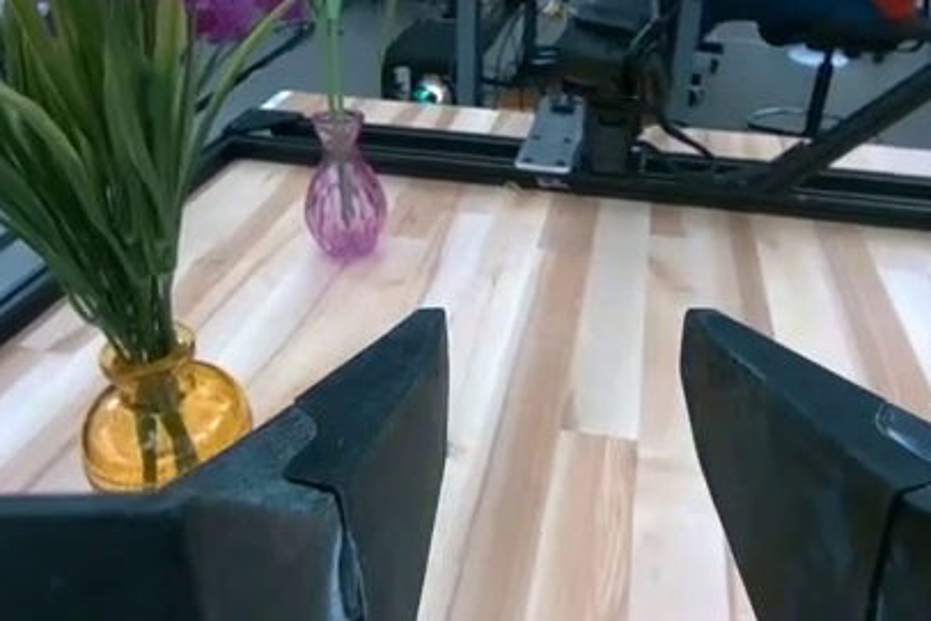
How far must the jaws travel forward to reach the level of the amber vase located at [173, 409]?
147 millimetres.
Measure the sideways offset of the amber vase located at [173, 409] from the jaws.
137 millimetres to the left.
